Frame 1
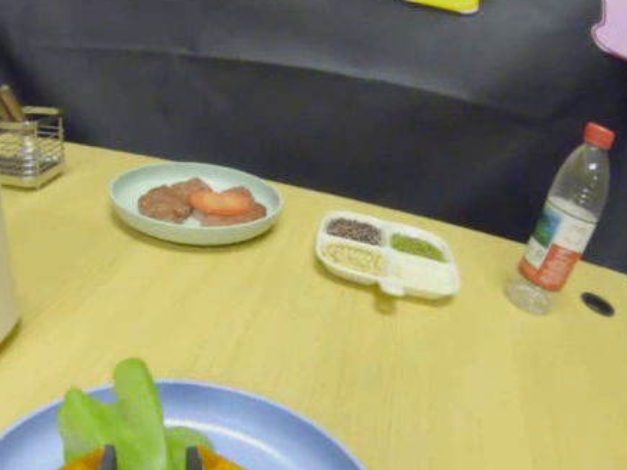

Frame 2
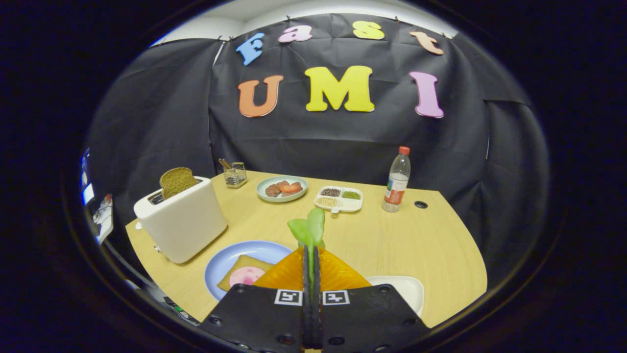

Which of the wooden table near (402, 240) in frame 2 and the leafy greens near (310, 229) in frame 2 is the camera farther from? The wooden table
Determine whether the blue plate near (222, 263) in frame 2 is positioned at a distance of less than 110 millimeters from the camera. No
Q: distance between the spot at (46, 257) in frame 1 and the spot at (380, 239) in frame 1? Around 377 millimeters
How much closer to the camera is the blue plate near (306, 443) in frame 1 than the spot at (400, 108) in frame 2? 407 millimeters
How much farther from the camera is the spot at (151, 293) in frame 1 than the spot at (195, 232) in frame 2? 122 millimeters
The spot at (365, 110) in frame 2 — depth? Around 700 millimeters
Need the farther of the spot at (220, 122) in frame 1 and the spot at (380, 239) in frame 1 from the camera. The spot at (220, 122) in frame 1
